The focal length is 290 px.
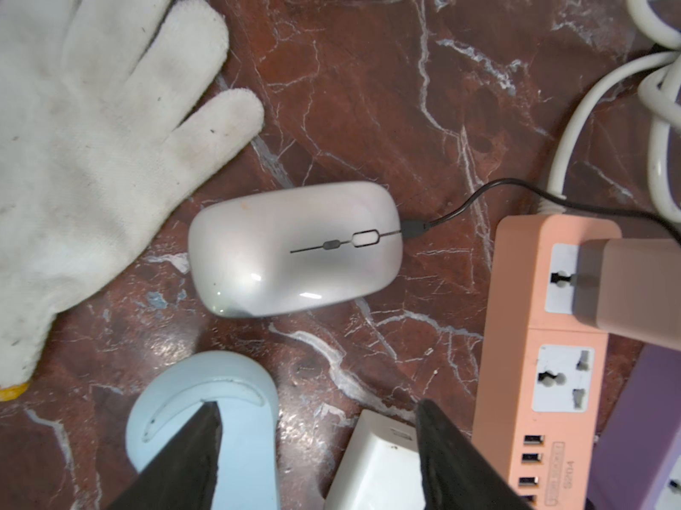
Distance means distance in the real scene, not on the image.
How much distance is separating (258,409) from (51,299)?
110 mm

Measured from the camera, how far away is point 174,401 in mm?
106

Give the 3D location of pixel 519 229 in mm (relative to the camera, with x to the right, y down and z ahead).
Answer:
(98, -13, 167)

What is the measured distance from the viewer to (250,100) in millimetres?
144

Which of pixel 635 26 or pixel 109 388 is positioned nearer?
pixel 109 388

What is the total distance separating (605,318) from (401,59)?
159 mm

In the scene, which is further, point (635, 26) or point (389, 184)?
point (635, 26)

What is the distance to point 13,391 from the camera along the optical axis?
4.87 inches

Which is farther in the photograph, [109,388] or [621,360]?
[621,360]

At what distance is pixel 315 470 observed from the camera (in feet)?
0.558

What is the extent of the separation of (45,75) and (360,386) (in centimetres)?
21.8

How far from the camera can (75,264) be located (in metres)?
0.127

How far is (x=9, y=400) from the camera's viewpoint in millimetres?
124

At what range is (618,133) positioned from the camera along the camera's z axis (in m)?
0.196

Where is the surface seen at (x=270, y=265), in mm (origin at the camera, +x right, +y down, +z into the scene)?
(-33, 5, 133)

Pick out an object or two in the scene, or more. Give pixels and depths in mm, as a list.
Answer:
- light blue mouse (239,440): 121 mm
- pink adapter (655,292): 125 mm
- white glove (45,176): 123 mm
- white charger (376,463): 149 mm
- black plug (413,230): 166 mm
- plugged-in wireless mouse (293,248): 134 mm

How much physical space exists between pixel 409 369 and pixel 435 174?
0.110 meters

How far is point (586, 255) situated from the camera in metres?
0.155
